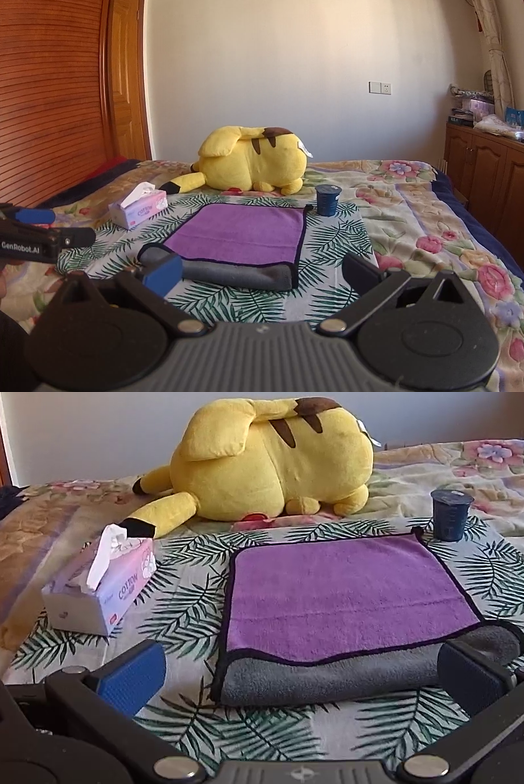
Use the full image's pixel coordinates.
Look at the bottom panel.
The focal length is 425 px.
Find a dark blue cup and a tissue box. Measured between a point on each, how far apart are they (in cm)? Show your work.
Dark blue cup: pixel (451, 515), depth ≈ 60.1 cm
Tissue box: pixel (102, 586), depth ≈ 41.8 cm
Difference in the image plane ≈ 44.5 cm
Depth difference = 60.1 - 41.8 = 18.3 cm
Straight-line distance = √(difference in the image plane² + depth difference²) = √(44.5² + 18.3²) = 48.1 cm
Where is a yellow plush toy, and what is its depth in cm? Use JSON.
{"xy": [272, 473], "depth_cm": 74.2}
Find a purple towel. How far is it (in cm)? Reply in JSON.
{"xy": [340, 595], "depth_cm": 49.0}
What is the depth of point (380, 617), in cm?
44.7
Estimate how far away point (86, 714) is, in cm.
7.3
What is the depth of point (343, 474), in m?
0.759
